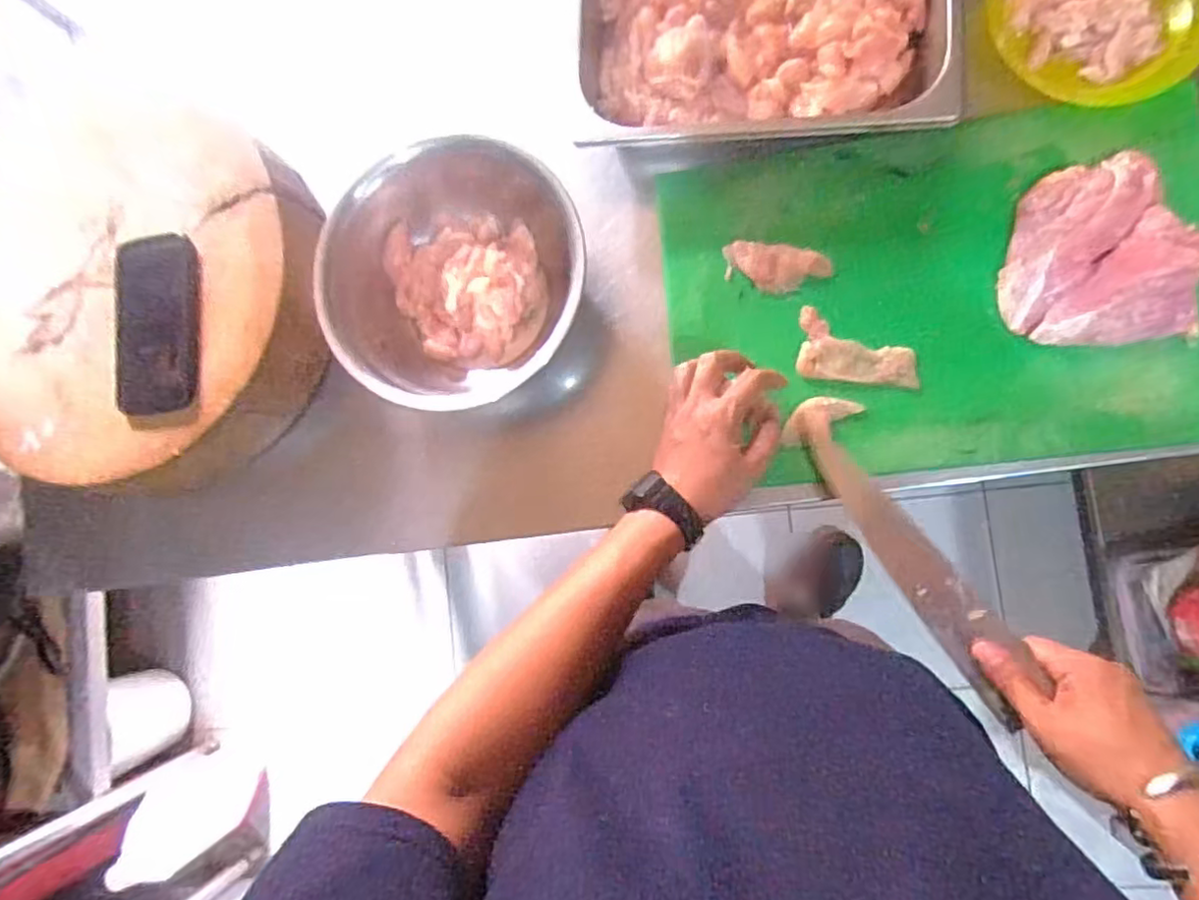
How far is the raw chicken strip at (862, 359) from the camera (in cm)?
56.5
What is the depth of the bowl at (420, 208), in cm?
58.4
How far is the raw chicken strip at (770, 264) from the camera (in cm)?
58.0
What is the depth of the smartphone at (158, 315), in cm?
59.2
